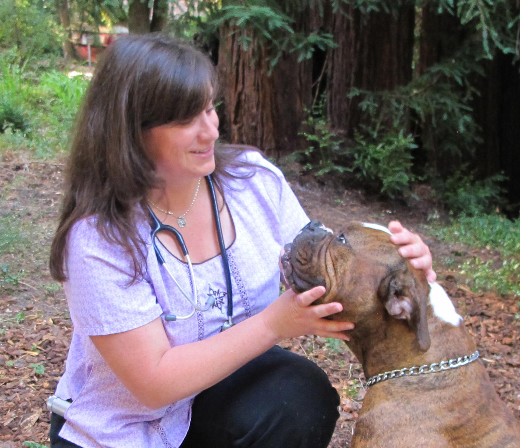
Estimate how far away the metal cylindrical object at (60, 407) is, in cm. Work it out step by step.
Edges: (47, 399), (68, 409)
Real span ≈ 10.5 cm
Apparent span = √((68 − 47)² + (409 − 399)²) = 23 px
Focal length ≈ 580 px
Depth = focal length × real span / apparent span = 580 × 10.5 / 23 = 264.8 cm
